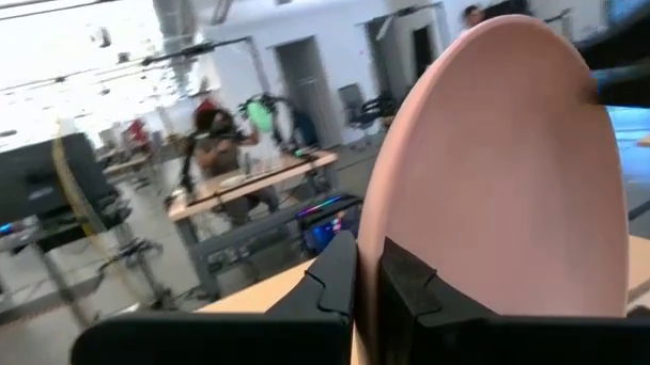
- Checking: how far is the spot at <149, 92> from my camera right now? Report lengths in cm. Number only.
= 413.8
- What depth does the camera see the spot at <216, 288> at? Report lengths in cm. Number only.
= 257.2
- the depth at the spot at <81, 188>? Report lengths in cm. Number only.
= 224.7
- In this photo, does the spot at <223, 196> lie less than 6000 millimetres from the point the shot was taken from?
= yes
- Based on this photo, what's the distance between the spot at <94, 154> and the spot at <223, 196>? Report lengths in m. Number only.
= 0.921
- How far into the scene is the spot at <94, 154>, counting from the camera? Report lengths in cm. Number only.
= 235.8
